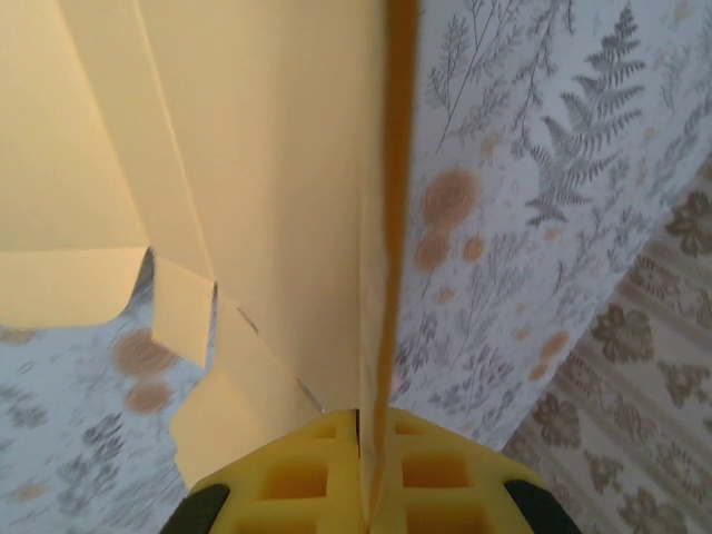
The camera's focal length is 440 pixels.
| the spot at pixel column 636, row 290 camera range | 18.7 inches. |
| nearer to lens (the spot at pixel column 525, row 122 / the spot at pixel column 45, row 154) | The spot at pixel column 45, row 154. |
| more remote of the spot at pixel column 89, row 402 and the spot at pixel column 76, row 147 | The spot at pixel column 89, row 402. |
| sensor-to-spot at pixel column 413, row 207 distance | 11.4 inches. |
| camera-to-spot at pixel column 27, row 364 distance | 9.5 inches. |
